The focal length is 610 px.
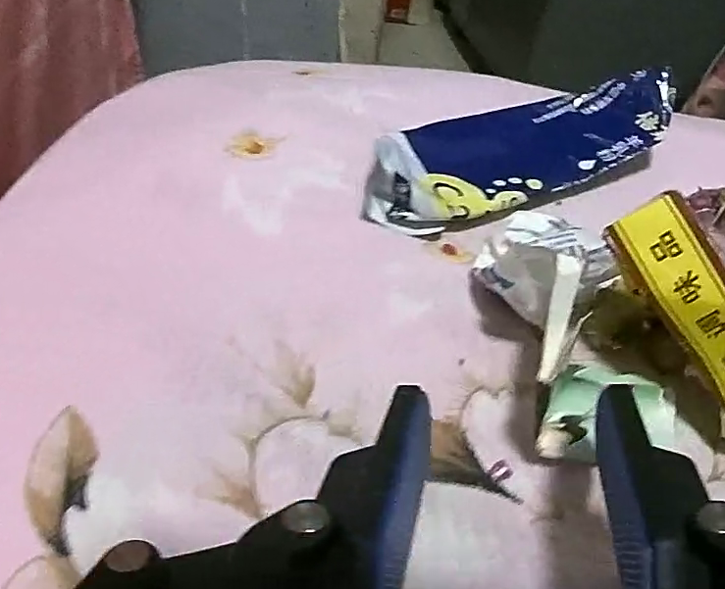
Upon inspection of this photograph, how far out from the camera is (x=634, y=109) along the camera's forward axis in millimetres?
212

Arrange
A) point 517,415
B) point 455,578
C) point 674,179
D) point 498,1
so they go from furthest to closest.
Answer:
point 498,1 > point 674,179 > point 517,415 > point 455,578

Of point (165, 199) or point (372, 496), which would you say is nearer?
point (372, 496)

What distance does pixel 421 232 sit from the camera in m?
0.178

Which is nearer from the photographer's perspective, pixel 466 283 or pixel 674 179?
pixel 466 283

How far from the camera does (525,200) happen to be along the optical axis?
196 millimetres

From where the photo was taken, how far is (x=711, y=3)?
0.907 metres

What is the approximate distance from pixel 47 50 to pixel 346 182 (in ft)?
0.761

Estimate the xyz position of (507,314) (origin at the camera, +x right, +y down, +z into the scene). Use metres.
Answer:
(0.040, 0.006, 0.163)

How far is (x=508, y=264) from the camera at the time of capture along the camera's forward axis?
0.146 metres

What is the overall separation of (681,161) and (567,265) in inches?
5.17

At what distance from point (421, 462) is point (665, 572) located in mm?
50

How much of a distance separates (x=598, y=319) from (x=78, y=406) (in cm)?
13.8

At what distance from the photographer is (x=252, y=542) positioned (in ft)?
0.262

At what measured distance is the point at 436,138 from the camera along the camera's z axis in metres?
0.197

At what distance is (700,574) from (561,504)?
2.39 inches

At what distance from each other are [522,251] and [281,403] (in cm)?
6.8

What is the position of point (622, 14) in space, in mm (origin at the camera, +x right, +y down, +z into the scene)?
(449, -508, 921)

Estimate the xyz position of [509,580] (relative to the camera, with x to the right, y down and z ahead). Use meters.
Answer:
(0.027, 0.058, 0.109)

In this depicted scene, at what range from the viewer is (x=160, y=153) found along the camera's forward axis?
0.192 meters

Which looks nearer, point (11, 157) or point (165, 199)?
point (165, 199)

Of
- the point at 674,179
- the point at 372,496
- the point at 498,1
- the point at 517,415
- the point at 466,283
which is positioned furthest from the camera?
the point at 498,1

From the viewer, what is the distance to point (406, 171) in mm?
178
